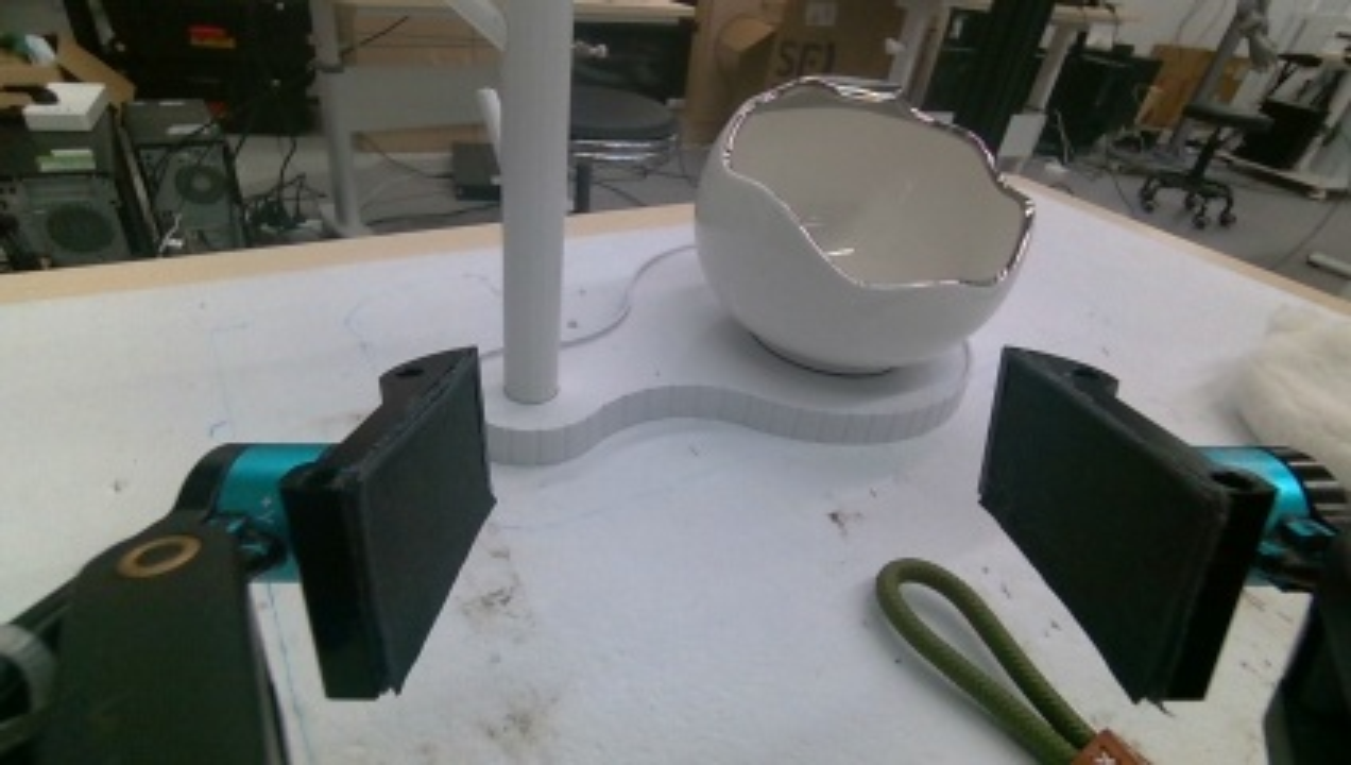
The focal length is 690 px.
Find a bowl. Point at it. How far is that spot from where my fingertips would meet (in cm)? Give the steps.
Where the fingertips would meet: at (734, 428), depth: about 11.4 cm
Bowl: at (865, 218), depth: about 34.1 cm
Ahead = object depth - fingertip depth = 34.1 - 11.4 = 22.7 cm
Right of the fingertips: about 8.4 cm
Down from the fingertips: about -8.9 cm
Straight-line distance = sqrt(ahead^2 + right^2 + down^2) = sqrt(22.7^2 + 8.4^2 + (-8.9)^2) = 25.8 cm
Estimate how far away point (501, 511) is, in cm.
22.6
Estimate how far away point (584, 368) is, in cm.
28.1
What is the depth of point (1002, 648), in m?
0.196
